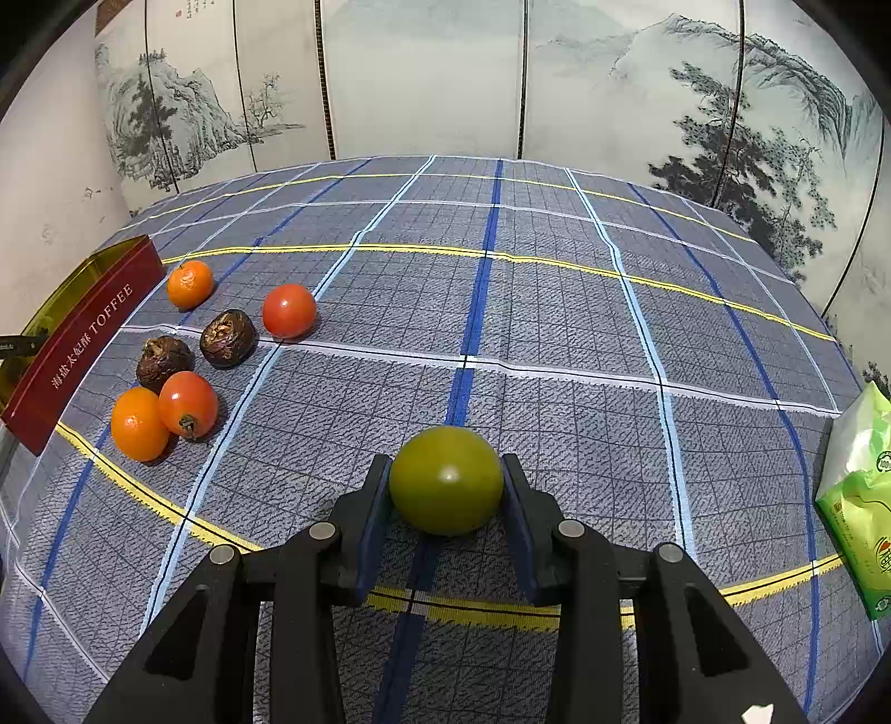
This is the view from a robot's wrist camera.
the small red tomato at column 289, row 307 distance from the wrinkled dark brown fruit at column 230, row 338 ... 3.9 centimeters
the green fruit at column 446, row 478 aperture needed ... 3.5 centimeters
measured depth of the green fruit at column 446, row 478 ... 9.3 centimeters
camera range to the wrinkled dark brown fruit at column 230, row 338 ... 16.0 centimeters
